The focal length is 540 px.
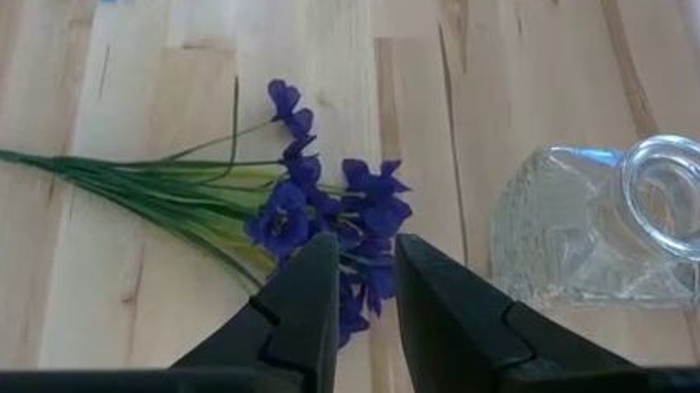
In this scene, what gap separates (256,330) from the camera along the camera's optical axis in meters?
0.07

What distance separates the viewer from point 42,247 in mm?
276

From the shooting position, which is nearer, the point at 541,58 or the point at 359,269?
the point at 359,269

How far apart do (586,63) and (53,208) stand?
0.34 metres

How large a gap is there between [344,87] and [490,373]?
11.07 inches

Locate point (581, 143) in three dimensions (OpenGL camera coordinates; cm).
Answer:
(14.4, 3.3, -33.8)

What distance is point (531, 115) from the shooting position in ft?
1.11

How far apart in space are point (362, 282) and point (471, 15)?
200 millimetres

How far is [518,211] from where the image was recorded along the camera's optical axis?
245mm

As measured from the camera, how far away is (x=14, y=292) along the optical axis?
268mm

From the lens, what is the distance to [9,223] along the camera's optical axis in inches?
10.94

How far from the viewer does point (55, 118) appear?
299 millimetres

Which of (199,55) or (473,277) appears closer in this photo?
(473,277)

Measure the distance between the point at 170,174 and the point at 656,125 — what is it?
30.2 cm

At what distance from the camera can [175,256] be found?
0.933 feet

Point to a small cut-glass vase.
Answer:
(612, 234)

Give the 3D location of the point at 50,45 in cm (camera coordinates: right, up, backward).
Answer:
(-18.1, 9.2, -31.3)

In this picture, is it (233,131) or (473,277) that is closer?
(473,277)
